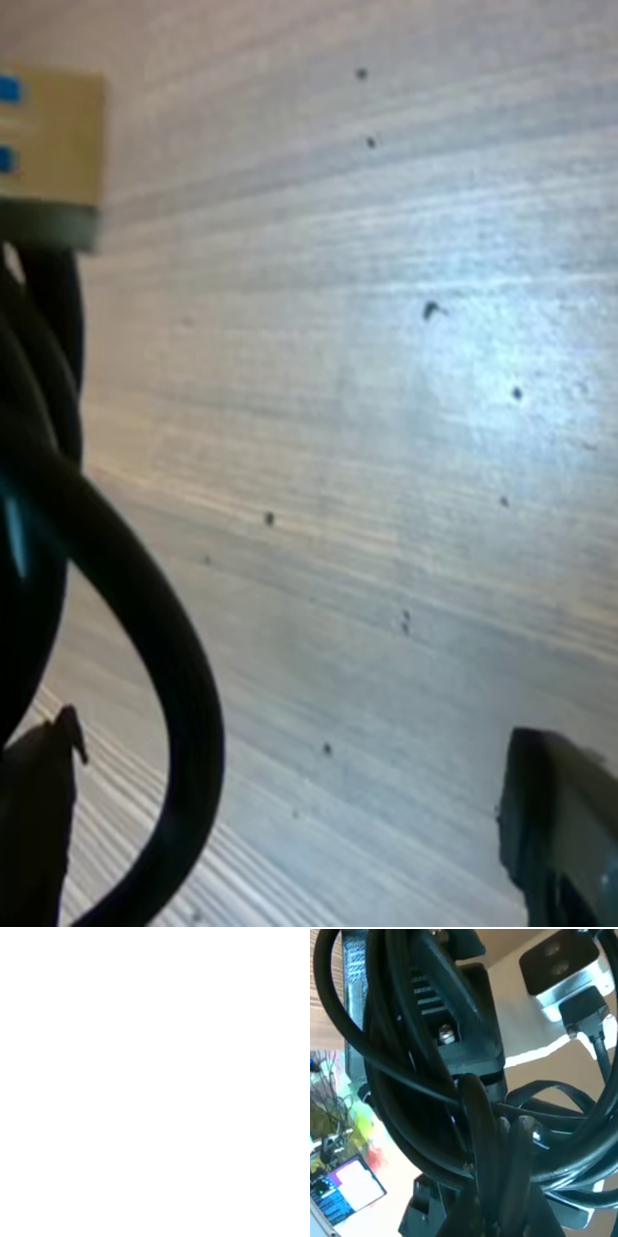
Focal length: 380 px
* **pixel 337,1035 or pixel 329,1156 nearer camera:** pixel 337,1035
* **pixel 357,1121 camera distance:** 2.53 meters
* **pixel 317,1142 to pixel 357,1121 dist:** 0.32 meters
* **pixel 522,1202 depth from viewpoint:** 0.08 meters
* **pixel 337,1035 to pixel 522,1202 dist:** 0.78 meters
* **distance between pixel 329,1156 and pixel 377,1172:** 0.31 meters
* **pixel 317,1142 distance to camera:** 2.26 meters
* **distant one of pixel 377,1172, pixel 445,1086:** pixel 377,1172
